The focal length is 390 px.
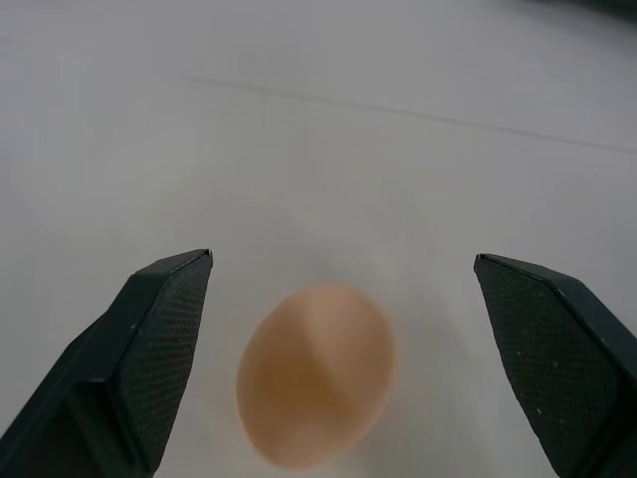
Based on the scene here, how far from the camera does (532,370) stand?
0.074 meters

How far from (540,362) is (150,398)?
70mm

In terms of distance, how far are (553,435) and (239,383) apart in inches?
2.75

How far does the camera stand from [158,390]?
0.068 metres

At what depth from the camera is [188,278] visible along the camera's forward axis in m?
0.085

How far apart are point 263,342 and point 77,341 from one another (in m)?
0.051

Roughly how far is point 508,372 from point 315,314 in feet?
0.164

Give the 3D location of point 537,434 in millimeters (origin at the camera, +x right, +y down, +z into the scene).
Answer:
(41, 36, 71)

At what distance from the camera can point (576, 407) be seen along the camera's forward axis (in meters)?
0.063

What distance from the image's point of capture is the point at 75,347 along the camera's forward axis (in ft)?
0.202

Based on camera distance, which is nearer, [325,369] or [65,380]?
[65,380]

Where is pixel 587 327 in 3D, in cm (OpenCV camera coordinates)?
(4.4, 1.4, 6.3)

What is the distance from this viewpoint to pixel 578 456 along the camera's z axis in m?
0.063

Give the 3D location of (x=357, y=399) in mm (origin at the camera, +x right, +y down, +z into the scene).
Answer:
(10, 40, 97)

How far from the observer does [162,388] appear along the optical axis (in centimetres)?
6.9

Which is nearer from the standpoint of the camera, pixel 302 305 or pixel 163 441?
pixel 163 441

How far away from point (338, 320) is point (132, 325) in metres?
0.059

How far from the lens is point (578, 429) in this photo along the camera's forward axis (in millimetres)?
63

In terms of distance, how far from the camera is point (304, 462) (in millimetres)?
91

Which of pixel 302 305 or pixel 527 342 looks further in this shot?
pixel 302 305
